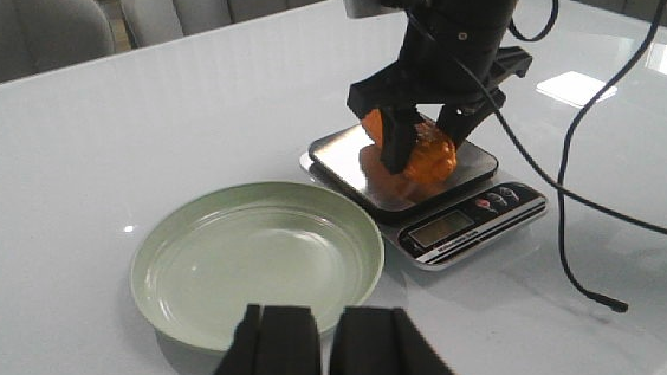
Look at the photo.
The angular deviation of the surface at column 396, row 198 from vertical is 89°.
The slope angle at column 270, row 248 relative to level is 1°.
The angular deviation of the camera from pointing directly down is 55°.
